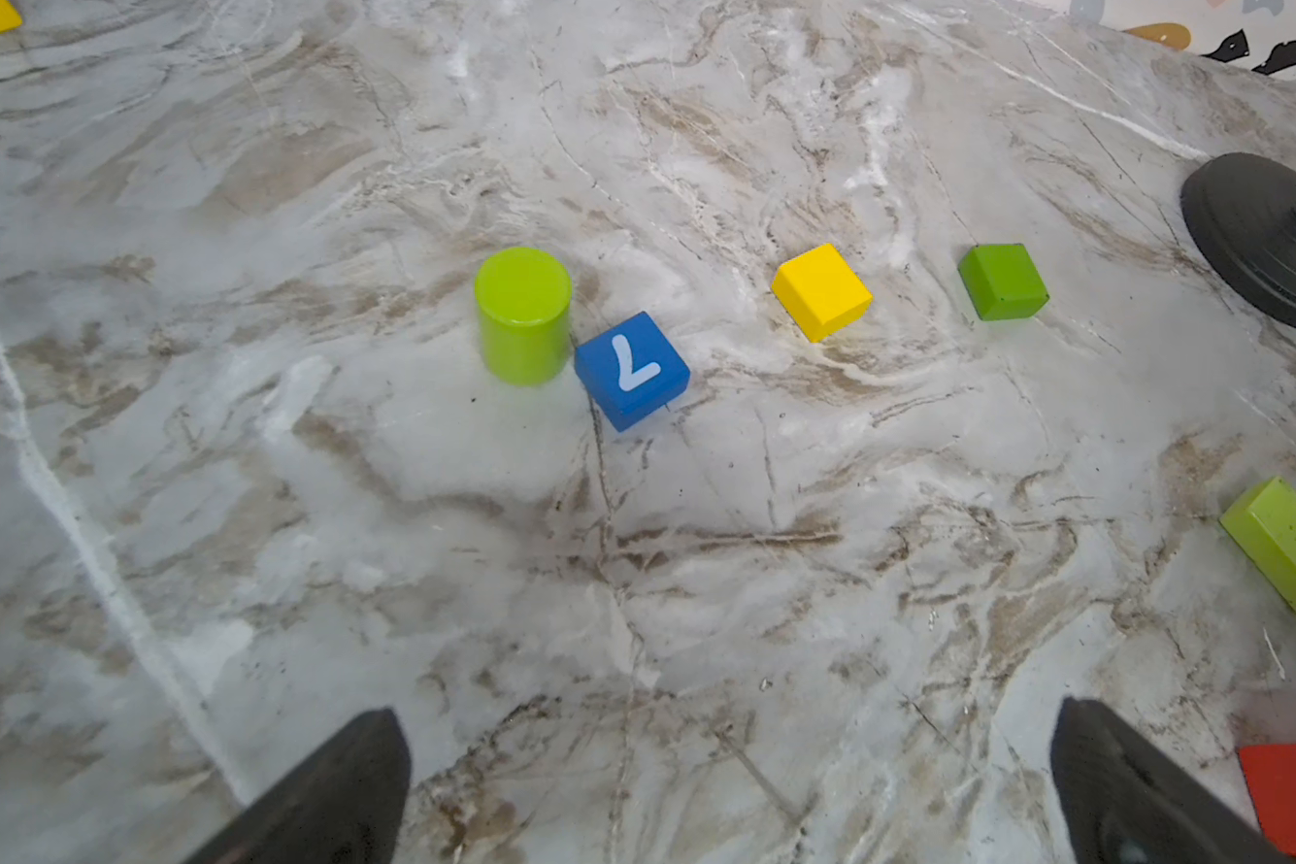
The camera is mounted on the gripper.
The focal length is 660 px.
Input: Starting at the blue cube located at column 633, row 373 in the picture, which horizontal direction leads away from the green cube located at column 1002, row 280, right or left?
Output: Left.
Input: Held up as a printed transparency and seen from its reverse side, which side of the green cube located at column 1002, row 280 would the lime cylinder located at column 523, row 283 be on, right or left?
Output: Right.
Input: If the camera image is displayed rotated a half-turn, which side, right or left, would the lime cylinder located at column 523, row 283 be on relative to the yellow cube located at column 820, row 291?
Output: Right.
